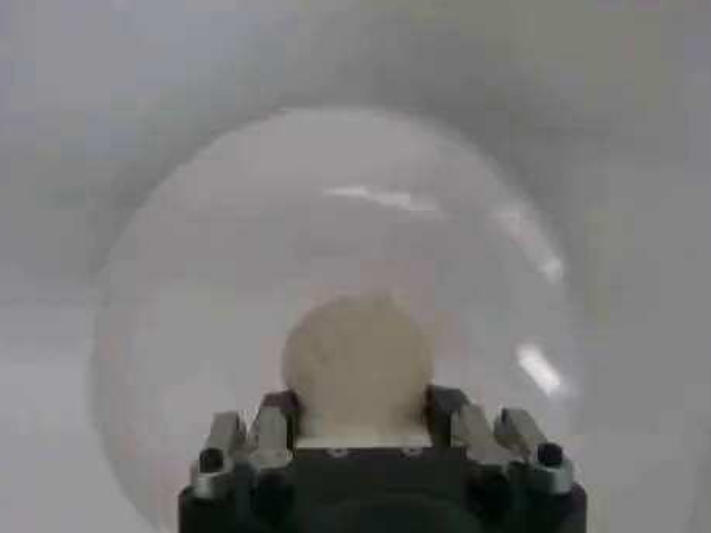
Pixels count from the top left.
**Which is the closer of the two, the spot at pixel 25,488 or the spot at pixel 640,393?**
The spot at pixel 25,488.

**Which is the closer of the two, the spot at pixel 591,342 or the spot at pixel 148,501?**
The spot at pixel 148,501.

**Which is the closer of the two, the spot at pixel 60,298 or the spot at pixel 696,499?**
The spot at pixel 60,298.

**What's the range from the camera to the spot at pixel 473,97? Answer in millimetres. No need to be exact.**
341 mm.

